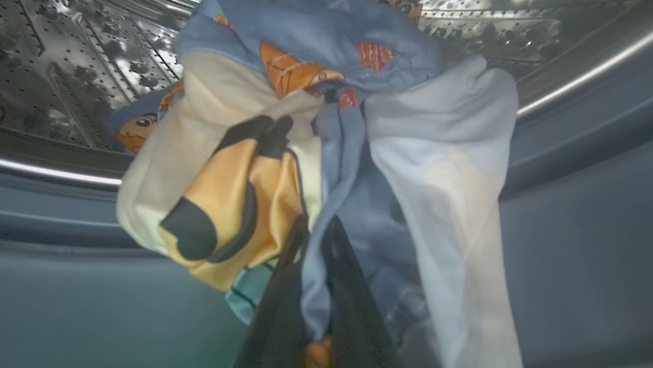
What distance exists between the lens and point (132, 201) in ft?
0.341

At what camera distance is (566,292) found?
0.079m

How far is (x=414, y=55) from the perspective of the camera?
135 mm

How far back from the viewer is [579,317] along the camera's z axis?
7.5cm

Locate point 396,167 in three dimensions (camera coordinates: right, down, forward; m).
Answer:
(0.021, -0.005, 0.091)

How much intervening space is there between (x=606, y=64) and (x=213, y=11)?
0.499 feet

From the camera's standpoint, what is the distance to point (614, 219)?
8.0 cm

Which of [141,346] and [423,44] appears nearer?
[141,346]

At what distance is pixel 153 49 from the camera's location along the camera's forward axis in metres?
0.305

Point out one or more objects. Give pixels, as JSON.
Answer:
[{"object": "clothes", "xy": [326, 138]}]

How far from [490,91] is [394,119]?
3.8cm

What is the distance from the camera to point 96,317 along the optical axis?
0.304ft

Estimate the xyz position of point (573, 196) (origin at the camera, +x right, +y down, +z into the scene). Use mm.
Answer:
(74, 4, 89)

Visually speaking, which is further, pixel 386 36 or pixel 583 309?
pixel 386 36

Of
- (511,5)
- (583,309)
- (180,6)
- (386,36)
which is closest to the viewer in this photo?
(583,309)

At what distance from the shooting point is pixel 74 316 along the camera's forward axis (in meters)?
0.090

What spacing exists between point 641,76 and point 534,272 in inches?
2.73

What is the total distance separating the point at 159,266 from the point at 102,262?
1.8cm
